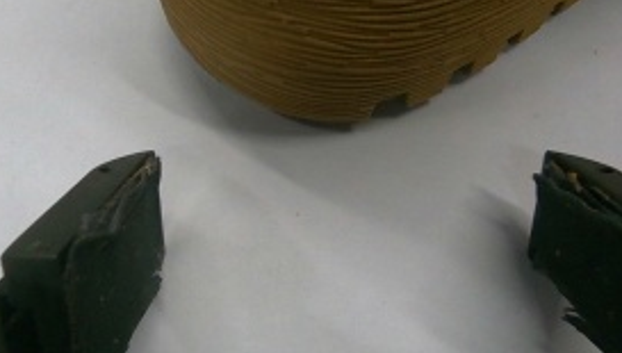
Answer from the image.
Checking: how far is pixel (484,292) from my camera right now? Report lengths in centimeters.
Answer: Around 10.1 centimeters.
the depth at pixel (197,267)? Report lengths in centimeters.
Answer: It's 10.2 centimeters away.
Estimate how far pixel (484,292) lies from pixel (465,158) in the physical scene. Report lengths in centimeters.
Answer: 3.1 centimeters or so.
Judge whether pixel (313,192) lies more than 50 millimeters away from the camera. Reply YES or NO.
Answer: YES.
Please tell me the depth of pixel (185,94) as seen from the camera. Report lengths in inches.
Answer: The camera is 4.8 inches from pixel (185,94).
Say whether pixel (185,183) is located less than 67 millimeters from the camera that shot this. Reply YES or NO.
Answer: NO.
